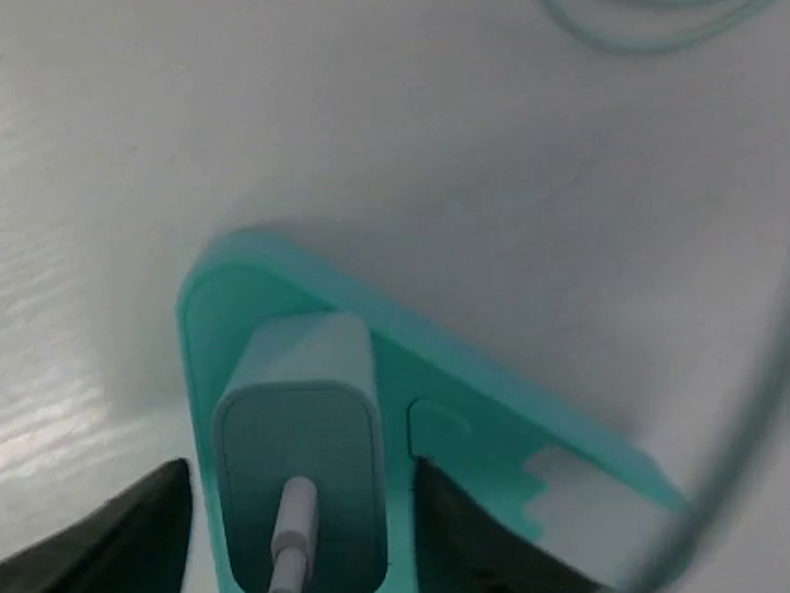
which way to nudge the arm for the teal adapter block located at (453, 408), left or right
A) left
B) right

B

